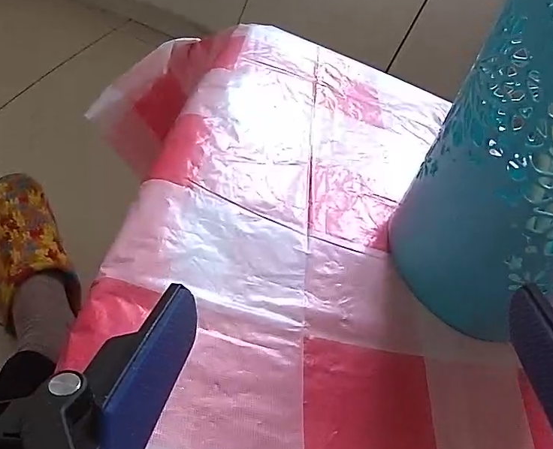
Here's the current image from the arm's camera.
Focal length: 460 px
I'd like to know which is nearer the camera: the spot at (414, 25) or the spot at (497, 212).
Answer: spot at (497, 212)
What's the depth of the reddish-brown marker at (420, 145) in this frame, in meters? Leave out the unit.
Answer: can't see any reddish-brown marker
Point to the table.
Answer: (278, 144)
